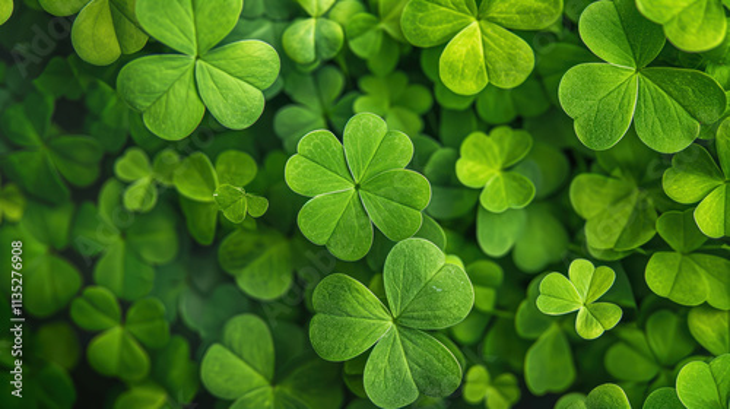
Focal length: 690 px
Query: Find the distance between the shamrock at (356, 186) and the camera. Measure in inches.
Result: 5.6 inches
Query: What distance is point (18, 120) from the camera at in inches?
Result: 6.4 inches
Query: If I'm looking through this camera, how far away is point (186, 116) in inches?
Result: 5.7 inches
Query: Along the viewing direction, how far away is point (543, 250) in inches?
Result: 6.2 inches
Query: the depth at point (244, 263) in inches?
Result: 6.3 inches
Query: Distance from the shamrock at (356, 186) to point (543, 250) in inches?
Result: 1.9 inches
